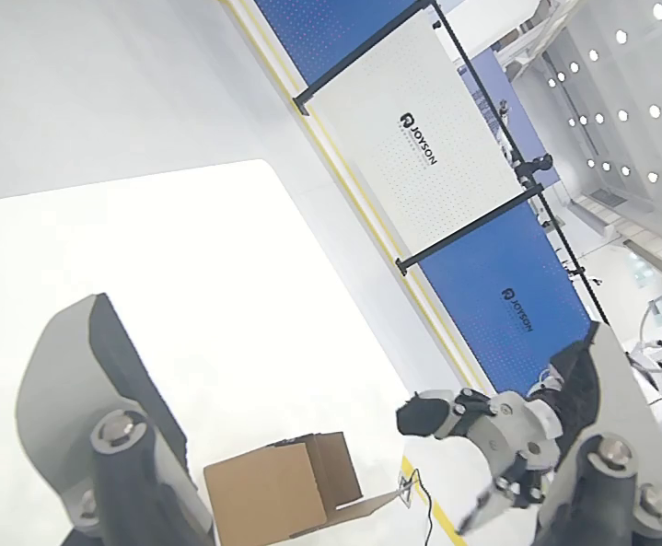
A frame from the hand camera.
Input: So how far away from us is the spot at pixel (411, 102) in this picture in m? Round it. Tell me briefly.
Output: It's roughly 3.1 m from the lens.
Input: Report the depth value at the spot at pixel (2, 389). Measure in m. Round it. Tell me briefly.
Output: About 0.3 m.
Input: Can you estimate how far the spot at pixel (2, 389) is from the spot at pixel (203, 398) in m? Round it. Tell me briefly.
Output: Around 0.2 m.
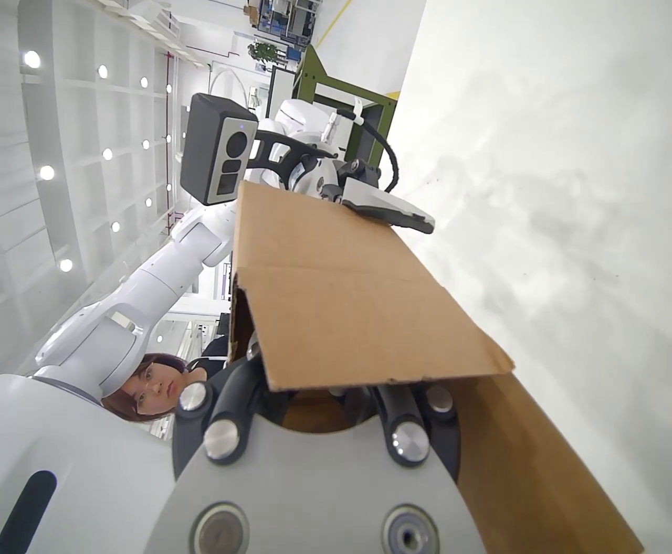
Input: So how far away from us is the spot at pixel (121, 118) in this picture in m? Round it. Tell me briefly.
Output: It's roughly 4.2 m from the lens.
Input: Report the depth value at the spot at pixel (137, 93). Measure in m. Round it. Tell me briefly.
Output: About 4.4 m.
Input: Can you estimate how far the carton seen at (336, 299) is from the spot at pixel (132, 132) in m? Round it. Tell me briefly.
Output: Around 6.3 m.
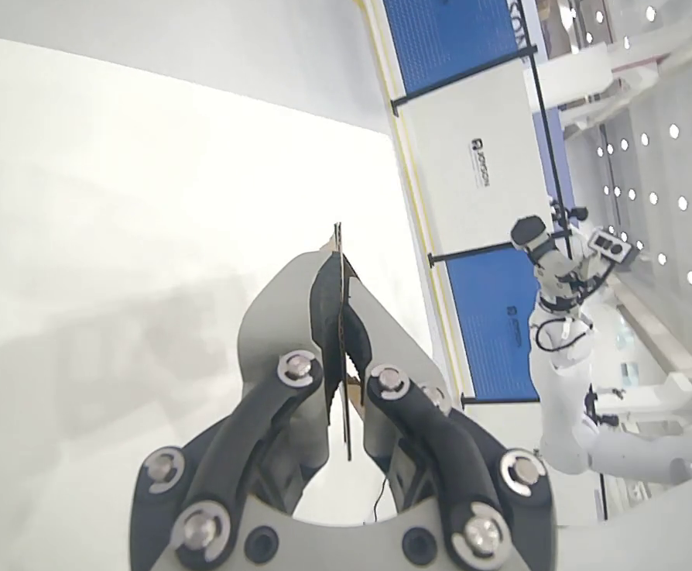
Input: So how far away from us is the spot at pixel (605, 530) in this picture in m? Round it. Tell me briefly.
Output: It's roughly 0.5 m from the lens.
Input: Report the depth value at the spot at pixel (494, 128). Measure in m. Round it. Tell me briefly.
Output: About 3.0 m.
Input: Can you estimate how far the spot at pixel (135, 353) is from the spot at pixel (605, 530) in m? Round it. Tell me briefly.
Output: Around 0.7 m.
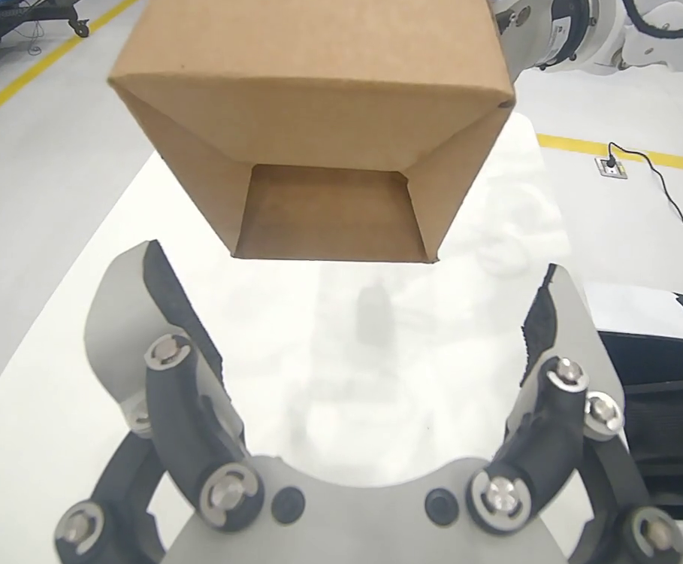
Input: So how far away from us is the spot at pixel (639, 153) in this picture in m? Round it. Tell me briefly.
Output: It's roughly 1.5 m from the lens.
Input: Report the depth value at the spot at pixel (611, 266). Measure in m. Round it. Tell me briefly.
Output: About 1.2 m.
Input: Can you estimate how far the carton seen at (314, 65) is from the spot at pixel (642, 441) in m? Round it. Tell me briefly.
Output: Around 0.8 m.
